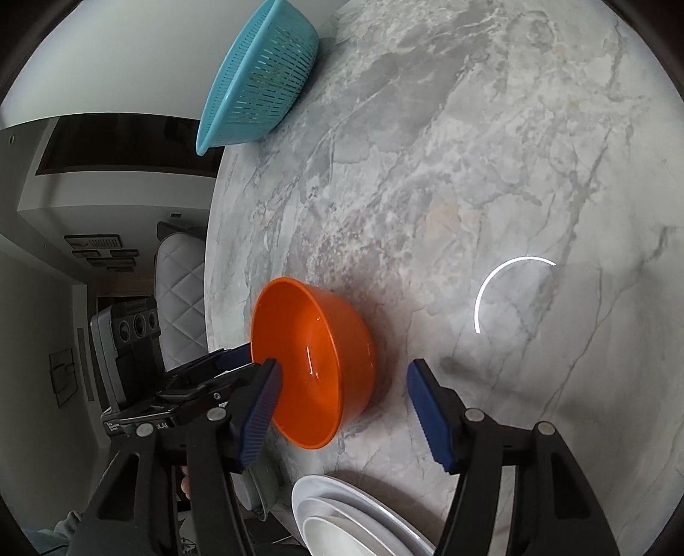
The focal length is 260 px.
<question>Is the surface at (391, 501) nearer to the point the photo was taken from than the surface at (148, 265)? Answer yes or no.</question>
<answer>yes</answer>
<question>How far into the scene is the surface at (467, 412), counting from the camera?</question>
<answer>approximately 7.6cm</answer>
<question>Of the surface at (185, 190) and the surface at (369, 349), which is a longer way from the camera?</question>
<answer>the surface at (185, 190)</answer>
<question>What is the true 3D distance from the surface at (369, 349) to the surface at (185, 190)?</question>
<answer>approximately 216.6cm</answer>
